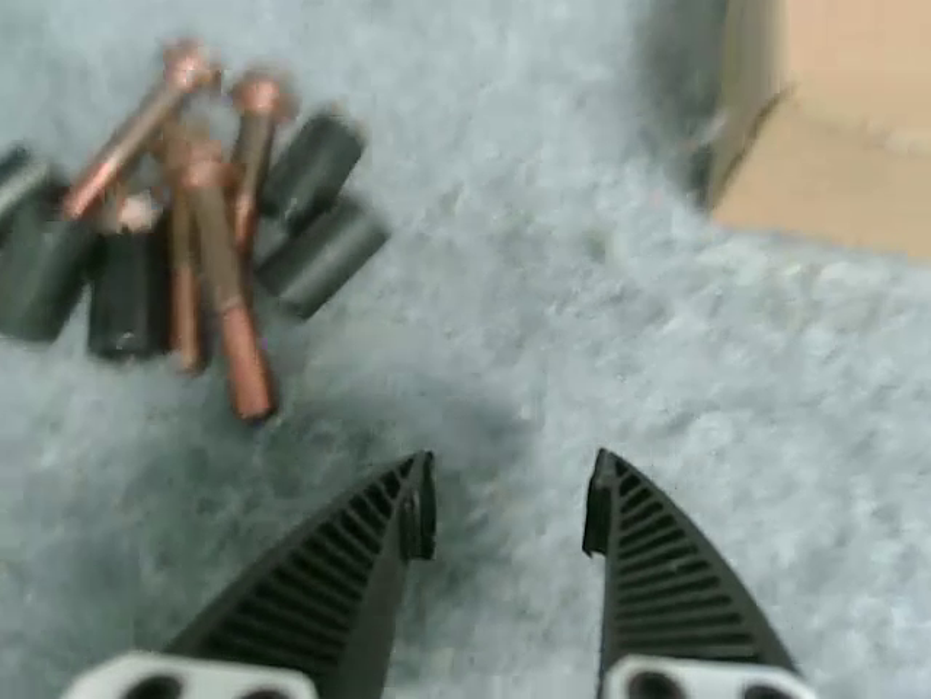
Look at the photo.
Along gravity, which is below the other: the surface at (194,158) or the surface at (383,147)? The surface at (383,147).
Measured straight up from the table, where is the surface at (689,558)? ~57 millimeters.
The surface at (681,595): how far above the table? ~61 millimeters.
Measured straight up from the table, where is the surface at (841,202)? ~17 millimeters.
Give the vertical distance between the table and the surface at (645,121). ~0 millimeters.
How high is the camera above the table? ~155 millimeters.
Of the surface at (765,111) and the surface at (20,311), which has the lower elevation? The surface at (20,311).
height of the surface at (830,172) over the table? ~27 millimeters.
